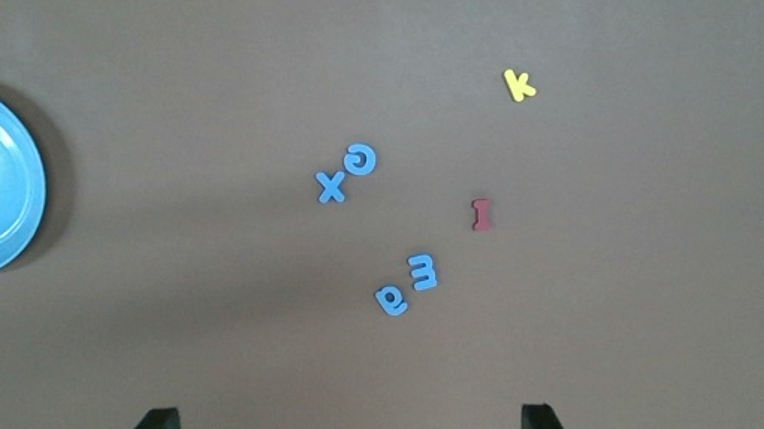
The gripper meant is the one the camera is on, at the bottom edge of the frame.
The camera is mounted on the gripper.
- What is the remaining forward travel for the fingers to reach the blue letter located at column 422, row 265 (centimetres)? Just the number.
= 43.9
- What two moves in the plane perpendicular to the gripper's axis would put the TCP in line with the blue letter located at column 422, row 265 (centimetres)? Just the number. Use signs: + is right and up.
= (4.8, -5.5)
